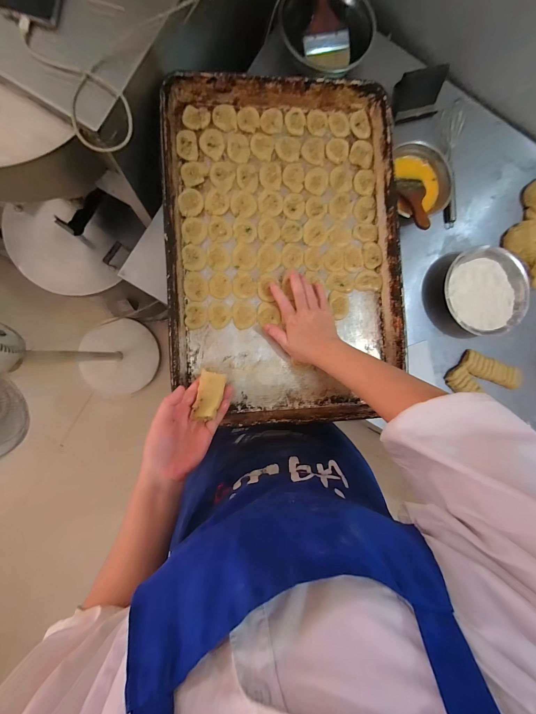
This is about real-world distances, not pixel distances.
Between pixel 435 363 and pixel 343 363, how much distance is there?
0.33 metres

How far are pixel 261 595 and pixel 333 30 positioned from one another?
0.96 metres

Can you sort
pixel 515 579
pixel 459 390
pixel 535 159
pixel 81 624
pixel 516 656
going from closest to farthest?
pixel 516 656, pixel 515 579, pixel 81 624, pixel 459 390, pixel 535 159

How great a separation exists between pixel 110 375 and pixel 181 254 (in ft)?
3.51

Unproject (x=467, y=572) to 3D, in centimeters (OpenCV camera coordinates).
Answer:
(13.6, 14.7, 18.9)

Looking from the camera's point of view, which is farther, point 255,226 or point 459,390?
point 459,390

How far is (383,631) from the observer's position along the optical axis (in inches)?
6.30

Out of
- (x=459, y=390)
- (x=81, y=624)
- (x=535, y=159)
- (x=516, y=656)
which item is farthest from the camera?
(x=535, y=159)

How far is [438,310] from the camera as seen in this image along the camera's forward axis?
0.62 m

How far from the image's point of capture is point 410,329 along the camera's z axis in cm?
62.4

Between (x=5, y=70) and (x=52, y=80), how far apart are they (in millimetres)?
62

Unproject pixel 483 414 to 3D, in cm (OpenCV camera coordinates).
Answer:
(22.7, 6.1, 29.0)

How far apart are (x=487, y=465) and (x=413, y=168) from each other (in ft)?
2.12

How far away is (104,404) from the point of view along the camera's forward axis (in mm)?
1418

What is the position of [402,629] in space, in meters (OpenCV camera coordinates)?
(0.077, 0.156, 0.158)

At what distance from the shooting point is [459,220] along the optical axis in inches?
26.27

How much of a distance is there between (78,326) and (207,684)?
4.532ft

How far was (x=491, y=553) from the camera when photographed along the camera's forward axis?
0.651 ft

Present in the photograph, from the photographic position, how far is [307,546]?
0.20 m

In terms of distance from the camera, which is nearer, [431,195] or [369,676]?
[369,676]

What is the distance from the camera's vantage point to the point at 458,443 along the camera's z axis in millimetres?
276

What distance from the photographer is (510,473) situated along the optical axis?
23.9 centimetres

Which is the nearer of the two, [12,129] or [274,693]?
[274,693]
